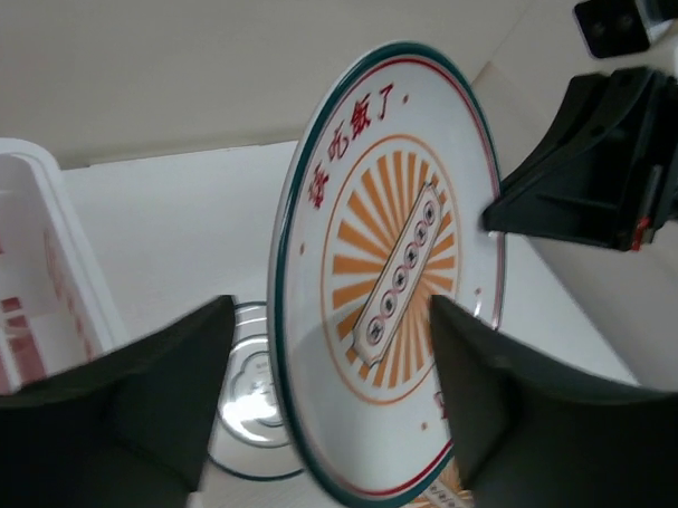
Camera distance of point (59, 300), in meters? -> ~0.377 m
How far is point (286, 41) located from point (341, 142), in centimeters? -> ~45.0 cm
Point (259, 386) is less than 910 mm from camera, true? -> Yep
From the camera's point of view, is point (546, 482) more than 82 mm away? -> Nope
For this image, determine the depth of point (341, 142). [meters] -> ~0.135 m
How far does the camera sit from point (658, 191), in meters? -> ~0.237 m
